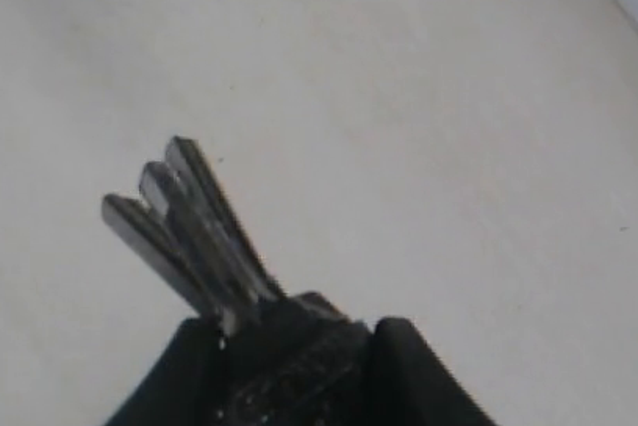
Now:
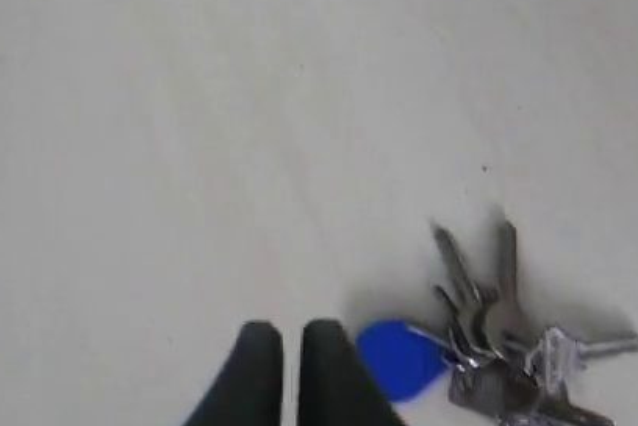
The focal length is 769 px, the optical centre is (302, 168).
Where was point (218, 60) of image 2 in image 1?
out of view
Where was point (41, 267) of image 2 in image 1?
out of view
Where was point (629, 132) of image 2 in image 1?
[356, 96]
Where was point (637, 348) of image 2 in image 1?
hidden
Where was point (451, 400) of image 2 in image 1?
out of view
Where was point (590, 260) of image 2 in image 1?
[338, 258]
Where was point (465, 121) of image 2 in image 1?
[161, 126]
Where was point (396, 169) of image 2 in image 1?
[85, 205]
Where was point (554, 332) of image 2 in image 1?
hidden
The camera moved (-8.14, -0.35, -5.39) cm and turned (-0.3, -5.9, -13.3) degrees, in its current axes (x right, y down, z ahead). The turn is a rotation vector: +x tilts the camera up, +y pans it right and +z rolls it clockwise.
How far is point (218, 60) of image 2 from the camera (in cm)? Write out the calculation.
Same point in image 1: out of view, so can't triangulate
Depth ~ 31.3 cm
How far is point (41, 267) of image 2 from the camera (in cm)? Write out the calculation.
Same point in image 1: out of view, so can't triangulate
Depth ~ 29.0 cm
